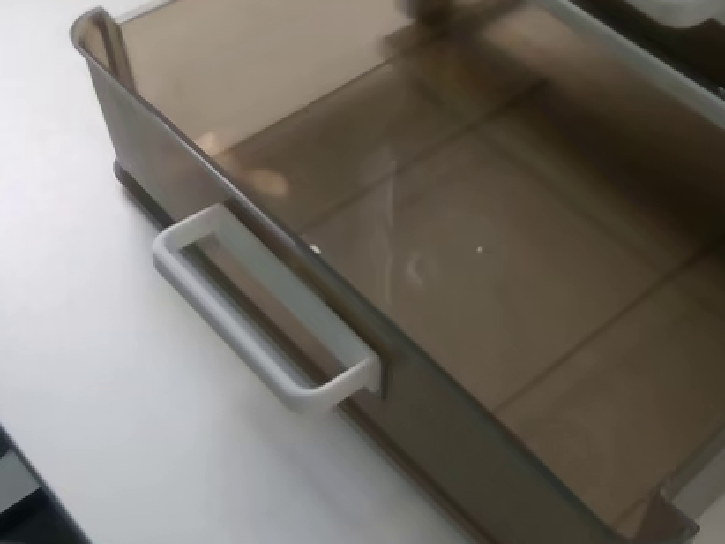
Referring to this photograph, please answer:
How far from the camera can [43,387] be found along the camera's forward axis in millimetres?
446

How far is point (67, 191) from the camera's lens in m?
0.51

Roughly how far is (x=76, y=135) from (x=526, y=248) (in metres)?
0.23

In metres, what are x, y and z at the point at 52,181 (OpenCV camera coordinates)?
(-0.145, -0.042, 0.516)

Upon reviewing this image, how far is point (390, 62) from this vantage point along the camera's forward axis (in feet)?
1.84

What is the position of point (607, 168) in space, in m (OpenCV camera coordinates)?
(0.118, -0.050, 0.512)

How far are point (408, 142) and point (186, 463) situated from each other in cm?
19.5

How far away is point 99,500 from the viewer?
0.41 meters

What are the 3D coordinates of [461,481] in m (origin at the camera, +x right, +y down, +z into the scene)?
(0.035, 0.074, 0.376)

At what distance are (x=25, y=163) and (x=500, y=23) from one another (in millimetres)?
252

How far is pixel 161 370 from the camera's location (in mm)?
450

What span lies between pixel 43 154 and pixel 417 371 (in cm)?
25.6

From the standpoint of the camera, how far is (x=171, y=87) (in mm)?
511

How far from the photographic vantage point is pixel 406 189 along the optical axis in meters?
0.51

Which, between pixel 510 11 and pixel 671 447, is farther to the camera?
pixel 510 11

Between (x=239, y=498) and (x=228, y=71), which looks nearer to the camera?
(x=239, y=498)

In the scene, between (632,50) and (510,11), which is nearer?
(632,50)

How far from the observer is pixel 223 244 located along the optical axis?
1.415 feet

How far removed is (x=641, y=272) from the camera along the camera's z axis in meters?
0.47

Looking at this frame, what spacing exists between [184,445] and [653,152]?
263 mm

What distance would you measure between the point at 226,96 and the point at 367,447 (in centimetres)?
20.2
